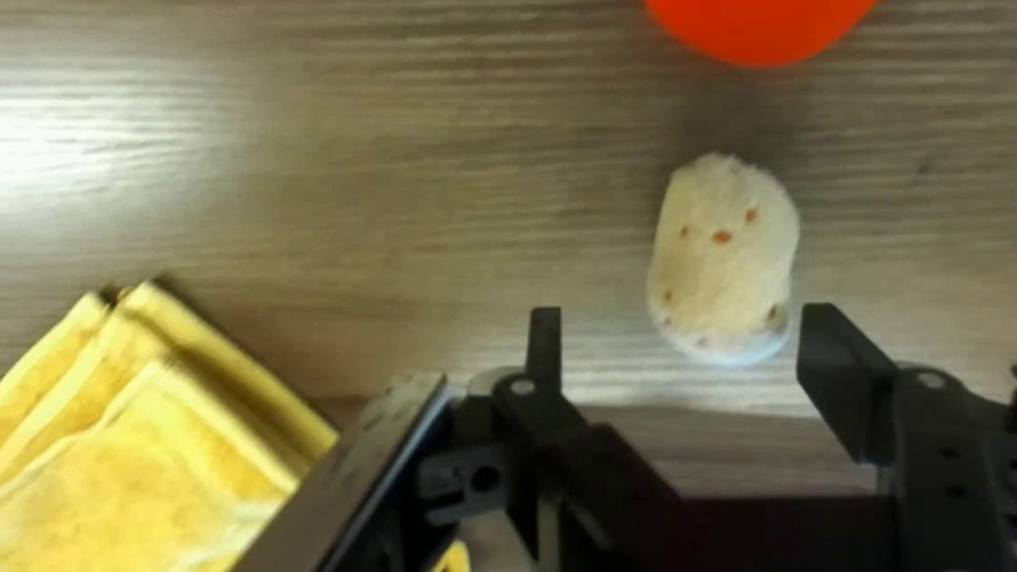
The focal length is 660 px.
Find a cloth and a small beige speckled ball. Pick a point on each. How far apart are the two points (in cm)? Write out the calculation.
Cloth: at (135, 480), depth ≈ 25.2 cm
Small beige speckled ball: at (721, 259), depth ≈ 16.2 cm
Offset across the image ≈ 21.9 cm
Depth offset = 25.2 − 16.2 = 9.0 cm
Total distance = √(offset across the image² + depth offset²) = √(21.9² + 9.0²) = 23.7 cm
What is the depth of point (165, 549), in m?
0.264
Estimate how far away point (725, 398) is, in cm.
22.5
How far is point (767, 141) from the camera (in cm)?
17.9
